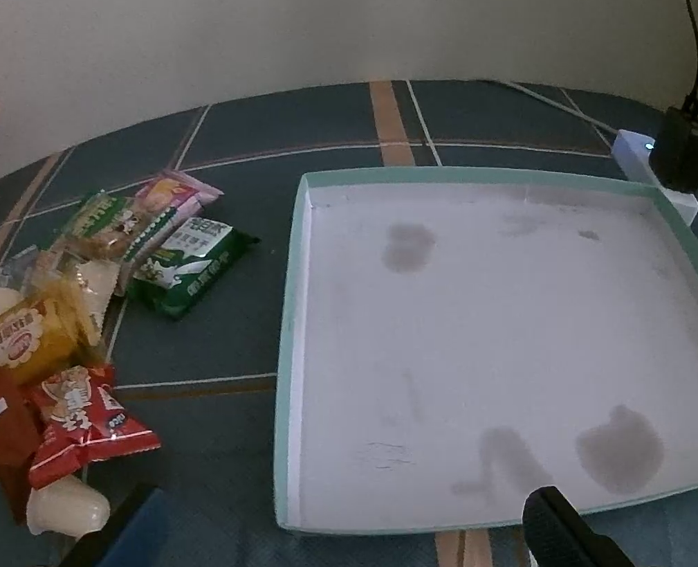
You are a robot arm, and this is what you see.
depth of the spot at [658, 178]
28.8 centimetres

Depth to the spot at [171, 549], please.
16.1 centimetres

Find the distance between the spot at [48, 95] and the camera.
41.6 centimetres

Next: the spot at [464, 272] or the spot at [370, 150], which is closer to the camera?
The spot at [464, 272]

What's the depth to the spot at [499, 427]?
19.1 centimetres

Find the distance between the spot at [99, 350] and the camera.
23.4 centimetres

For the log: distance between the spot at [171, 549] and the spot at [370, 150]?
33.1 centimetres

